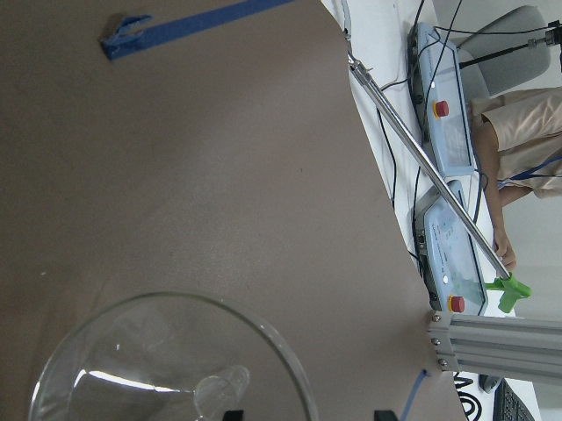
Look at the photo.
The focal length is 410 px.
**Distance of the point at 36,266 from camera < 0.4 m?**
Yep.

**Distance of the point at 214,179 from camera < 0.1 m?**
Nope.

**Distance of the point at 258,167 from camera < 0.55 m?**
Yep.

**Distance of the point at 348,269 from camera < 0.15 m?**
Nope.

